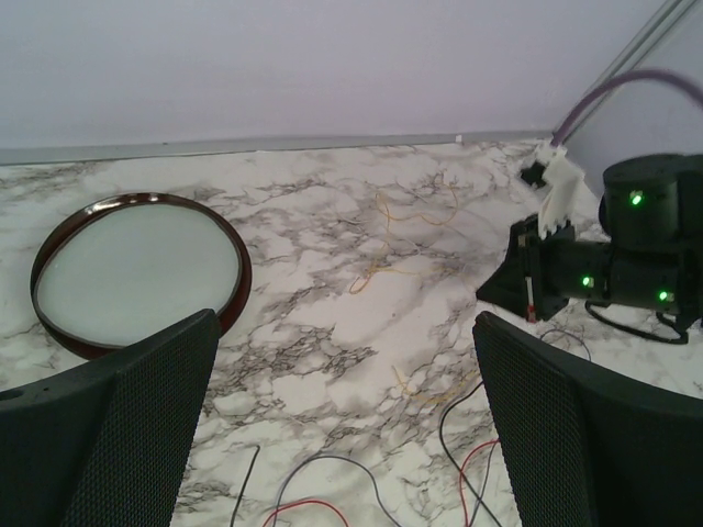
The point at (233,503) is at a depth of 0.374 m.
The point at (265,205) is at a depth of 0.559 m.
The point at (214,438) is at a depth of 0.397 m.
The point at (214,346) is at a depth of 0.148 m.
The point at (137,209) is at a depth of 0.466 m.
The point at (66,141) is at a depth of 0.530 m.
